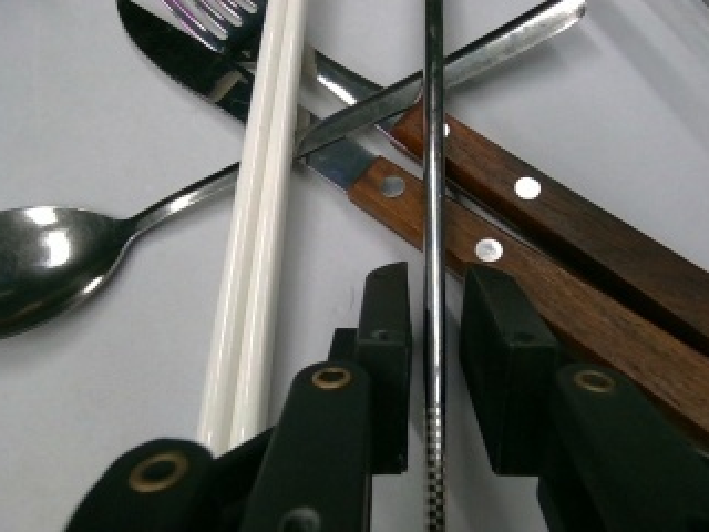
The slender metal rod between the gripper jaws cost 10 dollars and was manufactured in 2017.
How far does the camera sit from the white chopsticks seen at (x=260, y=222)? In cm, please. Tell me briefly.

Its depth is about 11.4 centimeters.

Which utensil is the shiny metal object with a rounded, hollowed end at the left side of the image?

Spoon

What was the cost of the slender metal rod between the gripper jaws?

The slender metal rod cost 10 dollars.

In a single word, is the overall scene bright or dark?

Bright

For this photo, is the metal chopstick seen at (x=433, y=167) or pixel (x=76, y=96) closer to the camera? Tell me briefly.

I'd say the metal chopstick seen at (x=433, y=167).

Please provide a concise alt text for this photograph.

A black robotic gripper is positioned over chopsticks and assorted cutlery on a pale surface.

